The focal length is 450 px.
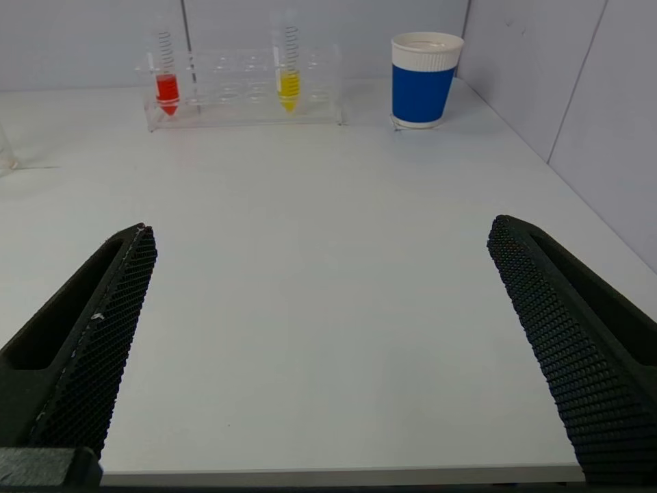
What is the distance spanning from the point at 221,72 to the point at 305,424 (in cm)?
58.1

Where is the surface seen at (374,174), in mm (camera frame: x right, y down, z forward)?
(44, -70, 445)

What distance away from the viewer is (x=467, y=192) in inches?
16.68

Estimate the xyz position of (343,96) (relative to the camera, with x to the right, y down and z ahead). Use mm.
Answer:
(20, -206, 622)

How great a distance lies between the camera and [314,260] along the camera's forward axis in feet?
1.107

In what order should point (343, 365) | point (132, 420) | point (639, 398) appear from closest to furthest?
point (639, 398)
point (132, 420)
point (343, 365)

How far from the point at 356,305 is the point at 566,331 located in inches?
8.36

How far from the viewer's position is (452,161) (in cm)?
47.1

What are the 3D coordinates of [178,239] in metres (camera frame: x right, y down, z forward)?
(-0.123, -0.005, 0.354)

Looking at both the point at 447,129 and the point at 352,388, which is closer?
the point at 352,388

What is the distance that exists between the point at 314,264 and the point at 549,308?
0.244 meters

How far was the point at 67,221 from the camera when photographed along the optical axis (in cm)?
37.2

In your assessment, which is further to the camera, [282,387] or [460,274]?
[460,274]

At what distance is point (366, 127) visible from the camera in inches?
21.27

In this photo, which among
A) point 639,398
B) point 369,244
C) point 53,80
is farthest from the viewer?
point 53,80

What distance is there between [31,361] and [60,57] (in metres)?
0.718

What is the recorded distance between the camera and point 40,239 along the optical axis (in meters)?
0.350

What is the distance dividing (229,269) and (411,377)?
0.496 ft

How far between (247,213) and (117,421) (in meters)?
0.207

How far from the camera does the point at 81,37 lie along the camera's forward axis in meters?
0.614

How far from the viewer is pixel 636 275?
1.099 feet

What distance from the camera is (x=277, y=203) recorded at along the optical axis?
402mm

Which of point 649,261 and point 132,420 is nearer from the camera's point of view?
point 132,420
